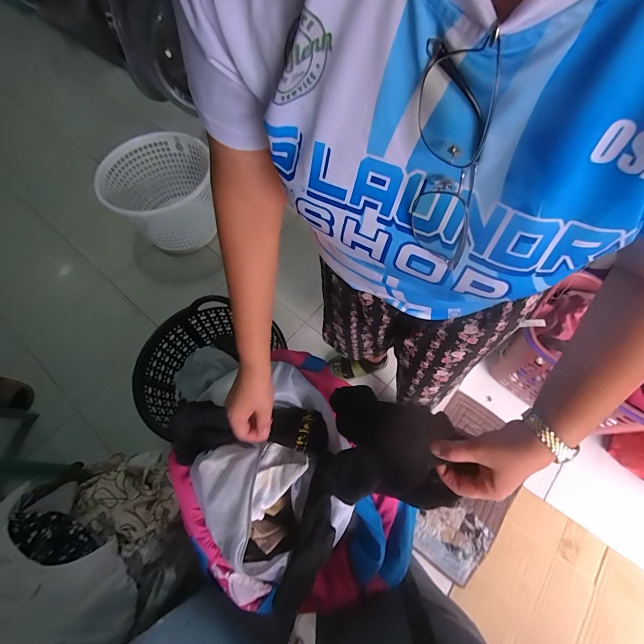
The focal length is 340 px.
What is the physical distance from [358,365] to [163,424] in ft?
2.108

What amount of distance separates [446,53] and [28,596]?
0.855m

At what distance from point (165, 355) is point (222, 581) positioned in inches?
28.87

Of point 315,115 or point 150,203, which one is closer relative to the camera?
point 315,115

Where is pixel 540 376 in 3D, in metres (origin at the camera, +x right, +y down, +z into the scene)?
(0.653, 0.162, 1.038)

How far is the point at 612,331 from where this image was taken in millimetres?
352

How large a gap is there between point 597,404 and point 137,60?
5.636 feet

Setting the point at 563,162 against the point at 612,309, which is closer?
the point at 563,162

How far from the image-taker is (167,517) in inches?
25.84

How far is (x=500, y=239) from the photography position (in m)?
0.230

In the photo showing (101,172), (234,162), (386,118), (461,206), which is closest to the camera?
(386,118)

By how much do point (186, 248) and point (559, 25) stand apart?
1515 mm

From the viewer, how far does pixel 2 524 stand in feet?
2.094

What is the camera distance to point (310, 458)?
1.863ft

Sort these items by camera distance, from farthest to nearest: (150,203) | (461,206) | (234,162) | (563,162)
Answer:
(150,203) > (234,162) > (461,206) > (563,162)

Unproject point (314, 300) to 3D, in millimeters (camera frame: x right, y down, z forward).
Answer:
(-29, -88, 1382)

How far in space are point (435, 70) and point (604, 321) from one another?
0.323 metres

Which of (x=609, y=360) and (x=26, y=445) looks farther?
(x=26, y=445)

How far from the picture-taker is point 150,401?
3.434 ft

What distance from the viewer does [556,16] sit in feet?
0.472

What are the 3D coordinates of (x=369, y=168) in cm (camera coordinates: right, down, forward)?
(3.4, -10.8, 24.0)

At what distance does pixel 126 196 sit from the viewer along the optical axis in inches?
57.09

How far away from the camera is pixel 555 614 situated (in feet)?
3.264
